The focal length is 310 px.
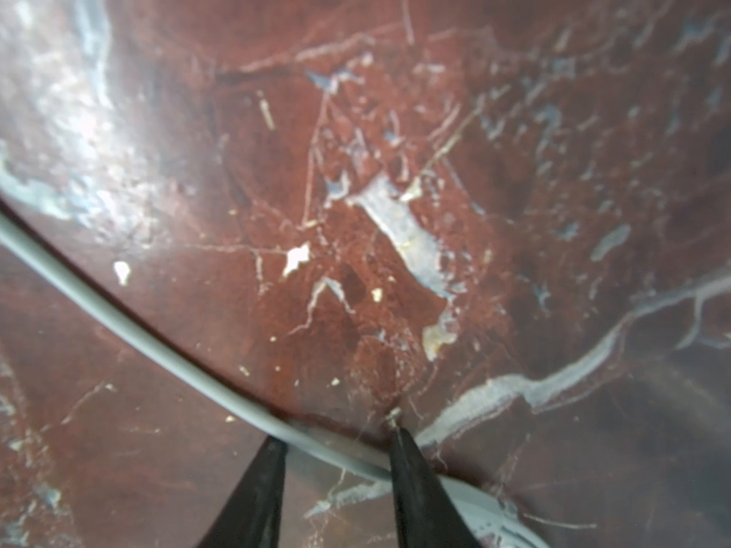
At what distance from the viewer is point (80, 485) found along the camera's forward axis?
0.301ft

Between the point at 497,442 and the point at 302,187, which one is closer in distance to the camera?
the point at 302,187

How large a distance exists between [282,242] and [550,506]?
138mm

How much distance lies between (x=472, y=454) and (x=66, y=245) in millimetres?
128

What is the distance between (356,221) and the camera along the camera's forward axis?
0.070 metres

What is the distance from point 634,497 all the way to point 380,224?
0.478 feet

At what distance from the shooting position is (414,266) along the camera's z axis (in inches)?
3.01

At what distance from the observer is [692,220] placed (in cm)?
8.2

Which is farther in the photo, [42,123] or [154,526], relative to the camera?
[154,526]

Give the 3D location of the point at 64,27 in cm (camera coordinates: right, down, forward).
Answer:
(-5.2, -4.0, 4.8)

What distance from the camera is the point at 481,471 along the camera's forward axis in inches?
4.42

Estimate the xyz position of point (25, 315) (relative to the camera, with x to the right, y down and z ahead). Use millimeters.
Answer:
(-83, 9, 67)

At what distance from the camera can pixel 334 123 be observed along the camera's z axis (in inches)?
2.41

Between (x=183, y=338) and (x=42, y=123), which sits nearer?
(x=42, y=123)

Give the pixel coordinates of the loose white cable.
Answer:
[143, 332]

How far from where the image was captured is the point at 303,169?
0.064m

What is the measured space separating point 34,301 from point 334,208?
0.245 feet

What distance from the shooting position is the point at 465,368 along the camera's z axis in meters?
0.092
